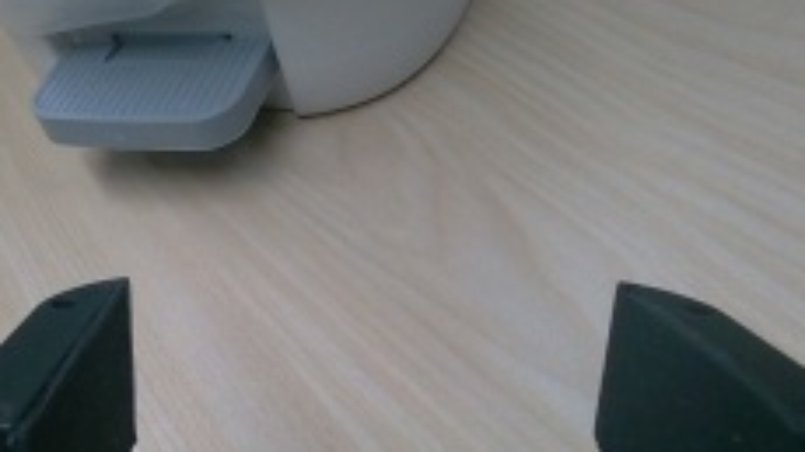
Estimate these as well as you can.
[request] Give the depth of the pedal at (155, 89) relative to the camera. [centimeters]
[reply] Its depth is about 21.1cm.
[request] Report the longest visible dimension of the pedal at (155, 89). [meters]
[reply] About 0.069m, I think.
